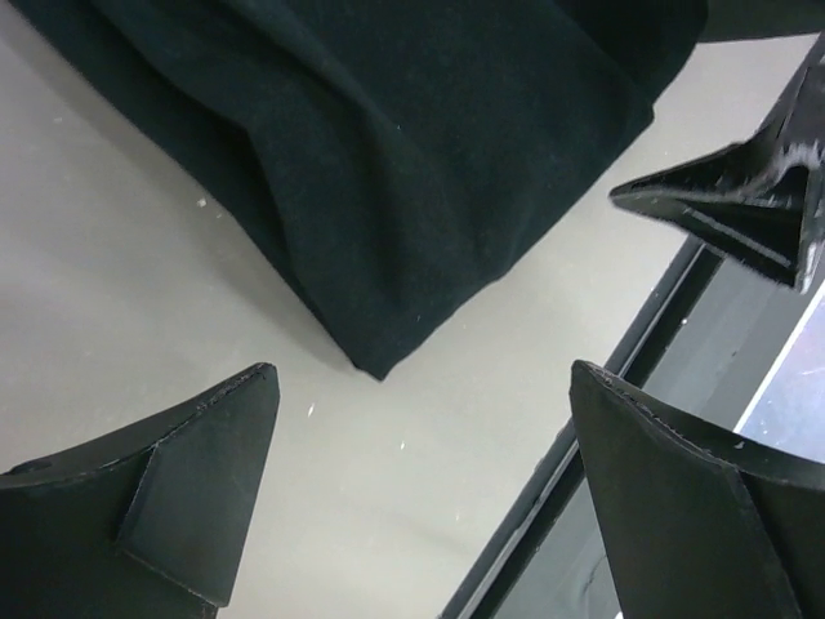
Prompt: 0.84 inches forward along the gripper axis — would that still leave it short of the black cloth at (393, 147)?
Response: yes

